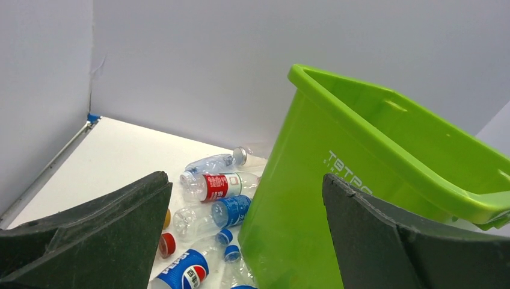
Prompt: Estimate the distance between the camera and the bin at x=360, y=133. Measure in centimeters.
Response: It's 27.6 centimetres away.

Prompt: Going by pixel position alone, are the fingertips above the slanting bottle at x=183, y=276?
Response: Yes.

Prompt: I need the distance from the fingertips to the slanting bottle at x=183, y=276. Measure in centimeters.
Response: Approximately 33.1 centimetres.

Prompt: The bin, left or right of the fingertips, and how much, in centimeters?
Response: Best guess: 11.7 centimetres to the right.

